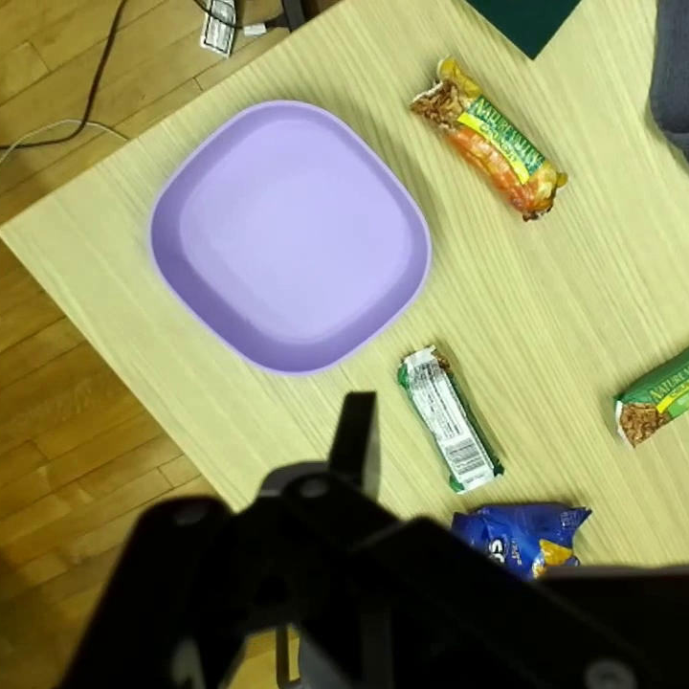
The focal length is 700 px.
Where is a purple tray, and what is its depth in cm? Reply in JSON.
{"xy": [287, 223], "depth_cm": 53.1}
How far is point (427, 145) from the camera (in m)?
0.52
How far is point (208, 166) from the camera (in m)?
0.51
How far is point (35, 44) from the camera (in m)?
1.13
